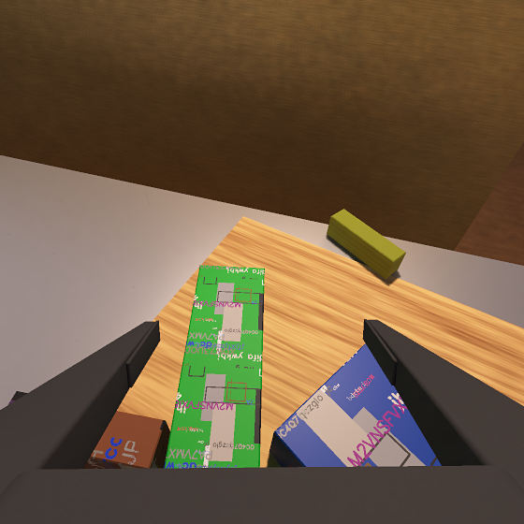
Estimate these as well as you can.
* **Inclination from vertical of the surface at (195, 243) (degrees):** 90
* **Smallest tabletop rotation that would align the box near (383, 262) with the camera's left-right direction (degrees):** 50
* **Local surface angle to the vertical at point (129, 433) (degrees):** 90
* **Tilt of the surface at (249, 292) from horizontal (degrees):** 0
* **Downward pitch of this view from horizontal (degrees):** 49
